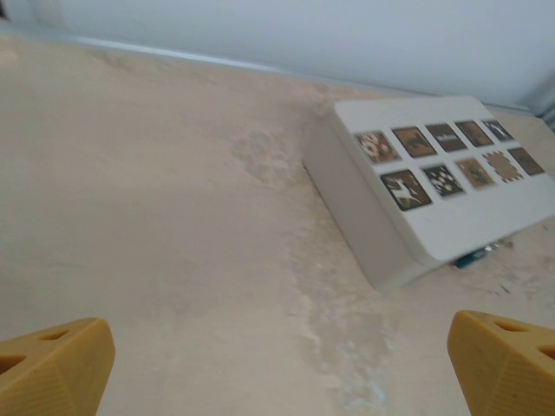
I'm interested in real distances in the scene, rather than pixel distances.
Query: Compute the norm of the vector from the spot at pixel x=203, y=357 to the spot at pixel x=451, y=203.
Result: 0.245 m
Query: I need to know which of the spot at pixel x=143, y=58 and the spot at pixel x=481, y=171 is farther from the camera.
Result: the spot at pixel x=143, y=58
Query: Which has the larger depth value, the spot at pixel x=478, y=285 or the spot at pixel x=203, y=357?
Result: the spot at pixel x=478, y=285
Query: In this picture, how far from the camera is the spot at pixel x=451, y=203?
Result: 0.301 m
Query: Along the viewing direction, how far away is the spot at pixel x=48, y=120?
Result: 0.319 m
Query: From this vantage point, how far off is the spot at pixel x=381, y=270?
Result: 0.312 m
